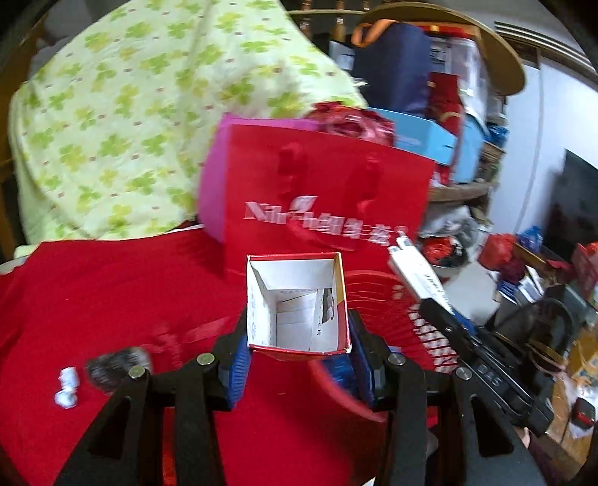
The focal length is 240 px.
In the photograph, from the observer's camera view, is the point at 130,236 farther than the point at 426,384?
Yes

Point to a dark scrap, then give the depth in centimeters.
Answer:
(115,365), 23.2 centimeters

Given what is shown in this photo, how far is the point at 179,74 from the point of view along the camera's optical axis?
68.9 centimetres

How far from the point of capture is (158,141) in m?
0.769

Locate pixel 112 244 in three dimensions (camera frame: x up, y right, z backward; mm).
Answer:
(5, -598, -576)

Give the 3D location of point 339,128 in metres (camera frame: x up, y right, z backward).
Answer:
(0.234, 0.081, -0.432)

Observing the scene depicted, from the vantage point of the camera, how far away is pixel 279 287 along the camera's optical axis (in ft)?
0.424

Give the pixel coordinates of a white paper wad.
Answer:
(67, 386)

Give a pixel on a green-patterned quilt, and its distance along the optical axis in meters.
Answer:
(146, 118), 0.701 meters

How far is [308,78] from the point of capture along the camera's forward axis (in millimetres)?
537

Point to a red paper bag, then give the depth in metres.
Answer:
(321,206), 0.378 metres

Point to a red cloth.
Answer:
(88, 298)

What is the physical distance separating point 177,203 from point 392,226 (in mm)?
780

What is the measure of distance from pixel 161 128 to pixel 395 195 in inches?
36.02

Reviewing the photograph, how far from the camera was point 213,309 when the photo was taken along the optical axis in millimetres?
428

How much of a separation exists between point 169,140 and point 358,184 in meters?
0.834

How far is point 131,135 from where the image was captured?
0.690 metres

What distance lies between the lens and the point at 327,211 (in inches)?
14.94

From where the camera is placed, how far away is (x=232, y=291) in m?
0.475

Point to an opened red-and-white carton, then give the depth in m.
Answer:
(299,301), 0.135 m

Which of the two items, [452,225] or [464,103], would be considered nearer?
[464,103]

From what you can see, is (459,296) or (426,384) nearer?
(426,384)

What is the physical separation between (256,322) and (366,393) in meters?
0.062
